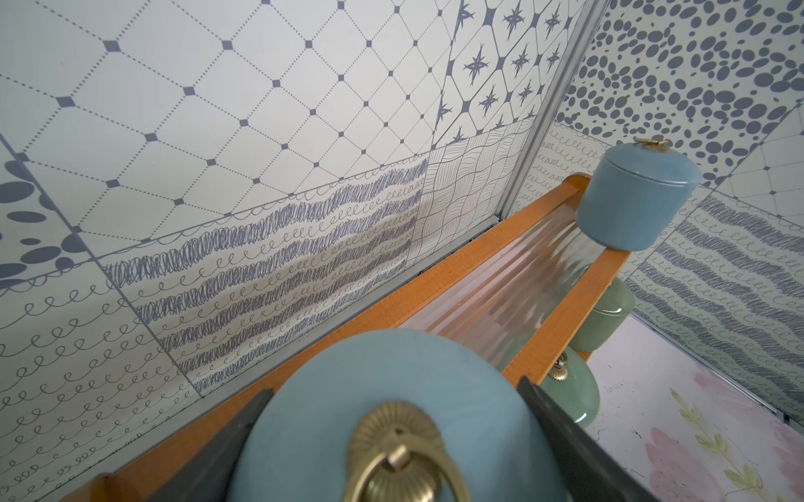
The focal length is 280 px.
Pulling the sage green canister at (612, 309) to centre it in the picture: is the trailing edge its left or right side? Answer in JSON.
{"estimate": "right"}
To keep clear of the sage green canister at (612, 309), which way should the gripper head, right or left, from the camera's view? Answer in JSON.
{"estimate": "left"}
